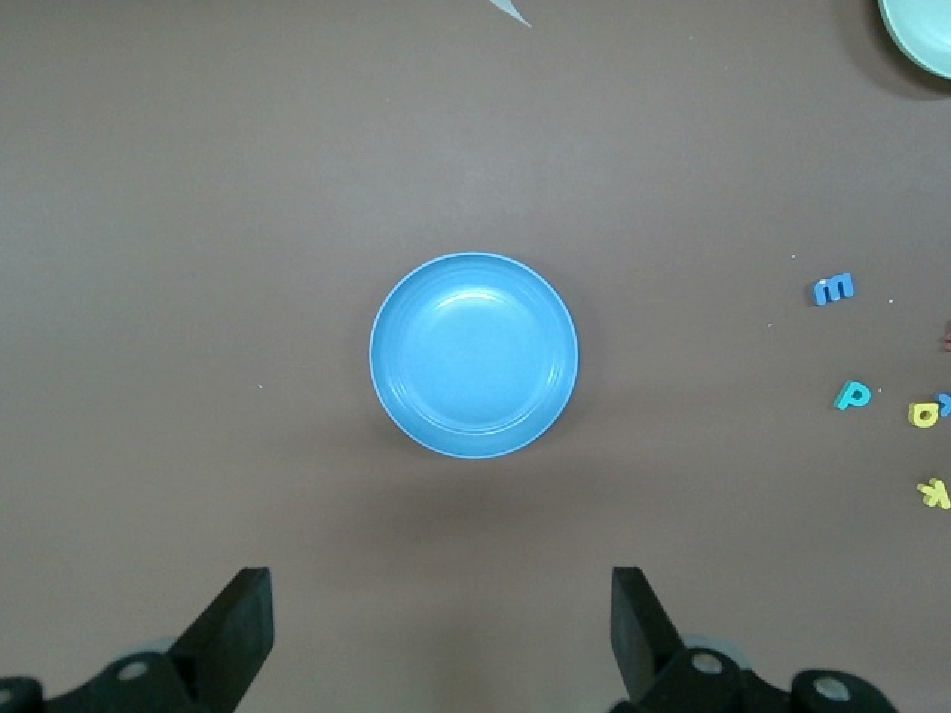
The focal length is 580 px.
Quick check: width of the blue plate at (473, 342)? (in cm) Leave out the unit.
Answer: 19.5
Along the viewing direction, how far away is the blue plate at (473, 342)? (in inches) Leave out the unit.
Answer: 22.0
